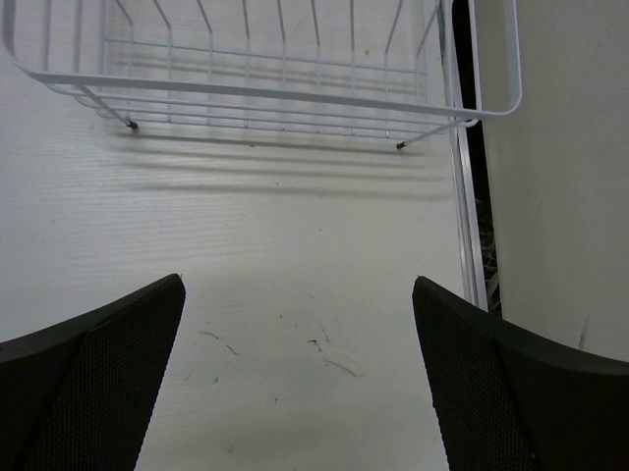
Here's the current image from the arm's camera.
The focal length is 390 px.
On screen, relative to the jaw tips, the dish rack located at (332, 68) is higher.
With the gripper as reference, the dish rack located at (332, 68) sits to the right.
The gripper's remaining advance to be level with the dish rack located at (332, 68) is 0.268 m.
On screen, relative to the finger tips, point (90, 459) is lower.
